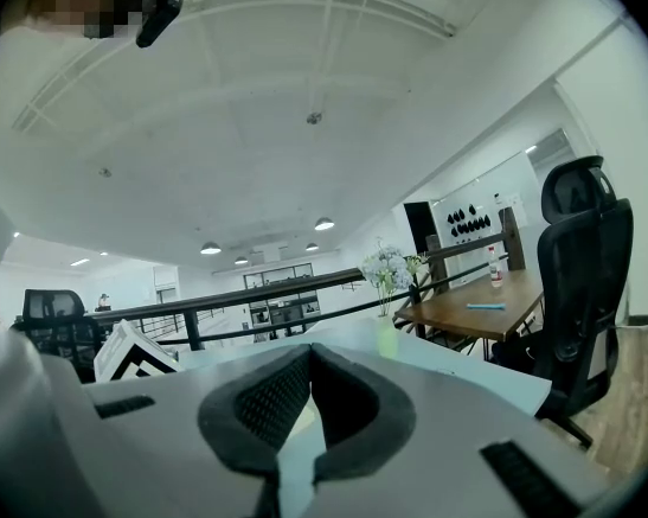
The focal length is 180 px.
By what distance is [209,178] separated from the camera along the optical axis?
2904mm

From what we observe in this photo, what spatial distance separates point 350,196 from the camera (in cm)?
472.3

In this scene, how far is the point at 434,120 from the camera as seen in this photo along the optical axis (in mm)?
1923

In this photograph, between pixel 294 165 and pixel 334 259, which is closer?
pixel 294 165

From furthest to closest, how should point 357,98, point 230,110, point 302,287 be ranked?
point 357,98, point 230,110, point 302,287

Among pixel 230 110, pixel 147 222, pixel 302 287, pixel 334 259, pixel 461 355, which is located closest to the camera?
pixel 461 355

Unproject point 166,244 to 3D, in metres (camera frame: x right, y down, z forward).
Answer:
(-4.366, -0.393, 3.930)

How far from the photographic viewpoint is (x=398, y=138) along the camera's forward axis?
8.605ft

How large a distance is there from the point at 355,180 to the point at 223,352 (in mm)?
4482

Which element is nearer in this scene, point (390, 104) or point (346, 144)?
point (390, 104)

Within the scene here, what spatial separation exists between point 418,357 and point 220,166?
3.742m

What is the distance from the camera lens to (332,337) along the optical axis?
2.409ft

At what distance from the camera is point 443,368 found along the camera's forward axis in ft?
1.061

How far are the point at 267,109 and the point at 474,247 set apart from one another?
3.032 m

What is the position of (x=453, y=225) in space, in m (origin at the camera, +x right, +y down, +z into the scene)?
(3.217, -0.814, 3.915)

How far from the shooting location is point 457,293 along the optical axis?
93.4 centimetres

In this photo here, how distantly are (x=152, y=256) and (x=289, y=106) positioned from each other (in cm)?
525.6

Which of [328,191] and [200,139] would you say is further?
[328,191]

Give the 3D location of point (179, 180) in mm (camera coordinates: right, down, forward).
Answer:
(-2707, -1486, 2613)

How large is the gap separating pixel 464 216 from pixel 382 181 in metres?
2.204

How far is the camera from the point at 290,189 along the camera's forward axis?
13.295 ft

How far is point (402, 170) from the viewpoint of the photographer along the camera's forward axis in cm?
280.5

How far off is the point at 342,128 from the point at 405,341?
11.239 feet
